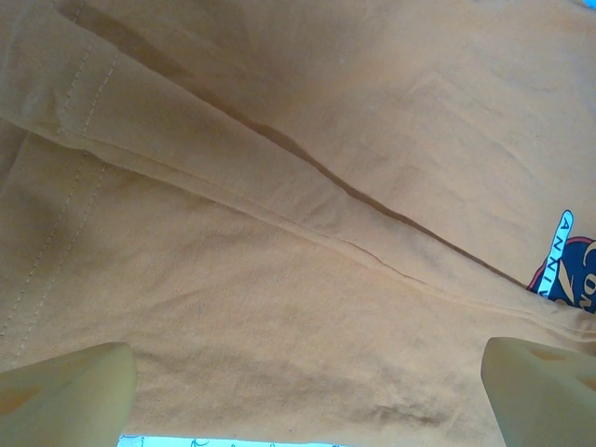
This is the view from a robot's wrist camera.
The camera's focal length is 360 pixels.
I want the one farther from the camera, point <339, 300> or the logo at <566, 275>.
The logo at <566, 275>
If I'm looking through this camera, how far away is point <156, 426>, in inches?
~5.5 in
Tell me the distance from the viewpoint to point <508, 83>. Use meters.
~0.232 m
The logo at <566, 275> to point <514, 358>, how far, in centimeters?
~26.6 cm
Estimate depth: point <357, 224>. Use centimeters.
~18.1 cm
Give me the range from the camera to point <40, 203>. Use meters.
~0.116 m
